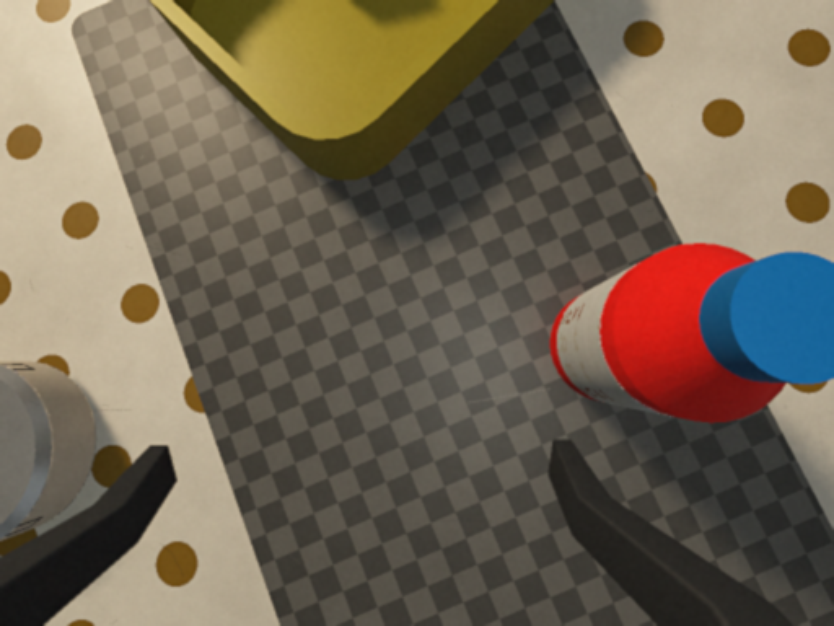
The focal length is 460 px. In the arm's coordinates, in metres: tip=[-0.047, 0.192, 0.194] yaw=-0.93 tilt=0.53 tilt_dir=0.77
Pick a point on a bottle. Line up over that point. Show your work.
Bottle: at (699, 333)
Where the gripper would land: (408, 409)
Error right in the picture ~ 0.084 m
Error up in the picture ~ 0.027 m
Picture right, in the arm's axes = (cos(yaw), sin(yaw)) = (cos(-0.93), sin(-0.93)) = (0.598, -0.802)
Picture up, in the arm's axes = (-sin(yaw), cos(yaw)) = (0.802, 0.598)
Move = error right * picture right + error up * picture up = 0.084 * (0.598, -0.802) + 0.027 * (0.802, 0.598) = (0.072, -0.051) m
New position = tip + move = (-0.047, 0.192) + (0.072, -0.051) = (0.025, 0.141) m
Distance to move = sqrt(0.072**2 + (-0.051)**2) = 0.088 m
Lined up to begin with (within 0.02 m)? 0.088 >= 0.02, so no
